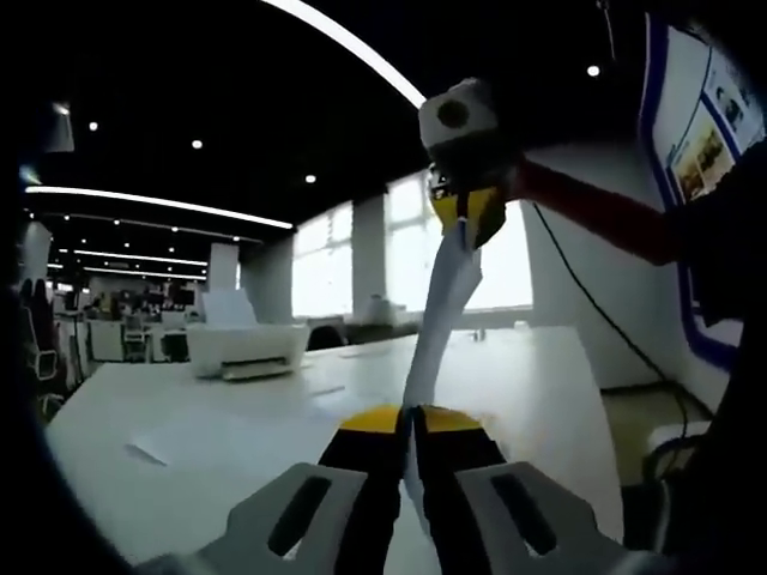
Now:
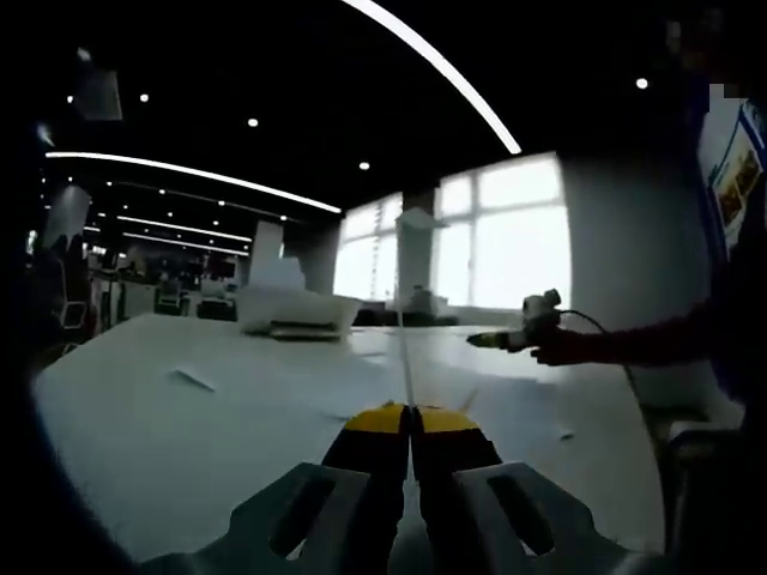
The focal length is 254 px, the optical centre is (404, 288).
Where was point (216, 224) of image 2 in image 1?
[172, 251]
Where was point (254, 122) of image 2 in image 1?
[198, 144]
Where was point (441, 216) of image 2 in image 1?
[392, 221]
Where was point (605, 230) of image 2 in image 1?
[561, 219]
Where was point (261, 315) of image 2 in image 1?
[212, 357]
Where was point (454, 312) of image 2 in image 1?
[414, 318]
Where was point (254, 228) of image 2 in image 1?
[209, 251]
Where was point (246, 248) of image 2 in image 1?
[204, 272]
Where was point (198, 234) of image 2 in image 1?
[156, 262]
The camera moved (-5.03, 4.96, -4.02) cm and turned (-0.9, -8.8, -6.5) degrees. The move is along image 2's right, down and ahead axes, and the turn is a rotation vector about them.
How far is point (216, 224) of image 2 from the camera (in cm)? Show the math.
In image 1: (172, 251)
Lens distortion: too large to triangulate
Depth by eye ~ 468.7 cm
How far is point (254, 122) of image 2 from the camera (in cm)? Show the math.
In image 1: (198, 144)
Lens distortion: too large to triangulate
Depth by eye ~ 183.2 cm
